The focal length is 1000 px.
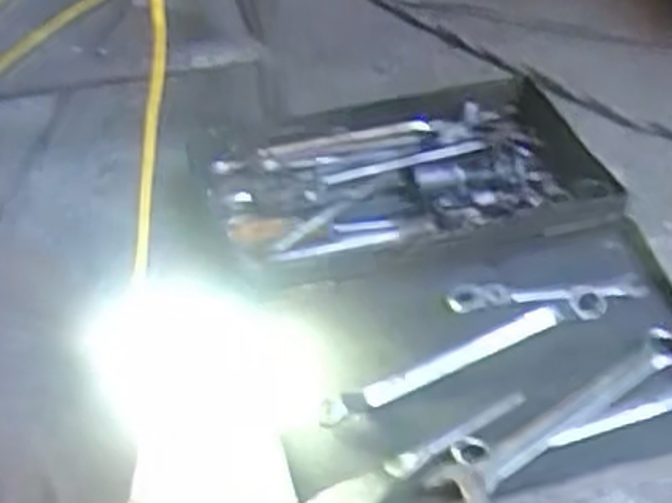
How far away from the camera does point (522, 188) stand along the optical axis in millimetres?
878

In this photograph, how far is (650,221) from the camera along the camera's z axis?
2.806ft

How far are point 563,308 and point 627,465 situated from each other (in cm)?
13.5

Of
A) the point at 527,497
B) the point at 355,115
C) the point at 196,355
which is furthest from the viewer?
the point at 355,115

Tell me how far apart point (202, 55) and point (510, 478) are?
0.472 meters

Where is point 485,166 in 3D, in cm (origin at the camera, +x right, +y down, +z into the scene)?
(13.0, -7.4, 88.2)

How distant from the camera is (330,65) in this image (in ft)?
3.579

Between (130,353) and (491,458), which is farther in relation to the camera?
(130,353)

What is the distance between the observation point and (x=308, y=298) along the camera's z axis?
76.9cm

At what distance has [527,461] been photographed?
67.0 centimetres

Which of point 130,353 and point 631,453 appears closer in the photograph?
point 631,453

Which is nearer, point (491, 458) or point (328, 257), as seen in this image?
point (491, 458)

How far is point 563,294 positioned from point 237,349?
0.829 ft

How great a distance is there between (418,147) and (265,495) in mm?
352

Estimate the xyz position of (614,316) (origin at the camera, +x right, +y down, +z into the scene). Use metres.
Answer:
(0.210, 0.049, 0.762)

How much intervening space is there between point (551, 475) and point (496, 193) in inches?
11.25

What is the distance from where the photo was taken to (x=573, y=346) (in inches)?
29.38

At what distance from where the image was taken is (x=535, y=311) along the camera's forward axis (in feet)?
2.499

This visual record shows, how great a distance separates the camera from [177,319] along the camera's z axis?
77.4 centimetres

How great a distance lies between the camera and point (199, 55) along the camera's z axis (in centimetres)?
90.9

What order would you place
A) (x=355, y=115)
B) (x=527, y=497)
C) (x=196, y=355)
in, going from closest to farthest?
(x=527, y=497) < (x=196, y=355) < (x=355, y=115)

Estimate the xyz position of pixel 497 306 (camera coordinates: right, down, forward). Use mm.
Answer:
(124, 42, 771)

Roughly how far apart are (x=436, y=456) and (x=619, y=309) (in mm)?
195
